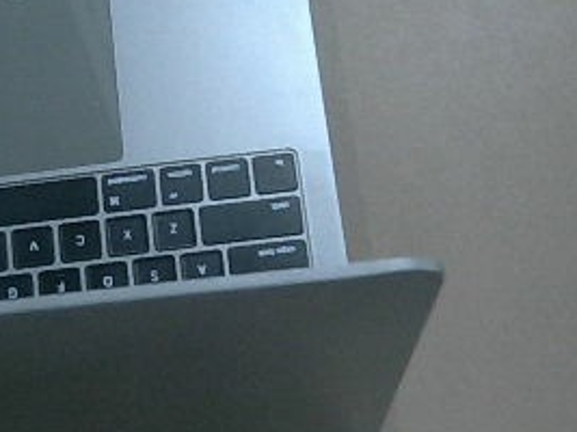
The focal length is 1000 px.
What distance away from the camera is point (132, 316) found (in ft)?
0.603

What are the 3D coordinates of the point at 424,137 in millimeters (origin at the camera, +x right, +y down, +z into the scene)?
(56, -32, 420)

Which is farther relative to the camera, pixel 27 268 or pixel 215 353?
pixel 27 268

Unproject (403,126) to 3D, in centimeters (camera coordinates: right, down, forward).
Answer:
(4.7, -3.7, 42.1)

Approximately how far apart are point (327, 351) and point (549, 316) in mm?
195

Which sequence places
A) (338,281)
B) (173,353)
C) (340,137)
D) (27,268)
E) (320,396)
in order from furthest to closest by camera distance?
(340,137), (27,268), (320,396), (173,353), (338,281)

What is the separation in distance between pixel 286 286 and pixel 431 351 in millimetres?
223

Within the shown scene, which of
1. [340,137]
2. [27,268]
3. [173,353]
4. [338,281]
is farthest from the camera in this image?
[340,137]

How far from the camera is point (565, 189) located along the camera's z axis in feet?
1.351

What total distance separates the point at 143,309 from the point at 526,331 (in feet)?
0.799

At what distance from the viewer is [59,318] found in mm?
180

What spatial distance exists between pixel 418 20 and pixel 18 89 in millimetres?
171

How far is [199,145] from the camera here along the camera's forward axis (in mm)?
409

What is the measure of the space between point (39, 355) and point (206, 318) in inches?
1.48

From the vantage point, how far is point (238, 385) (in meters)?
0.245

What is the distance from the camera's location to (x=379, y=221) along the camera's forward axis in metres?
0.408

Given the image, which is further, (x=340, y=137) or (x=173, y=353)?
(x=340, y=137)

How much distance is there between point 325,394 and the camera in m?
0.269

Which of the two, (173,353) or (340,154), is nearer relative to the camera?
(173,353)

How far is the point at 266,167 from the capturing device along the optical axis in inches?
15.98

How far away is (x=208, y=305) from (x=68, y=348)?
0.117ft

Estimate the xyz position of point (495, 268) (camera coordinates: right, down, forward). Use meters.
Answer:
(0.082, 0.021, 0.401)

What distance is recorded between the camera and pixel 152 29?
0.427m
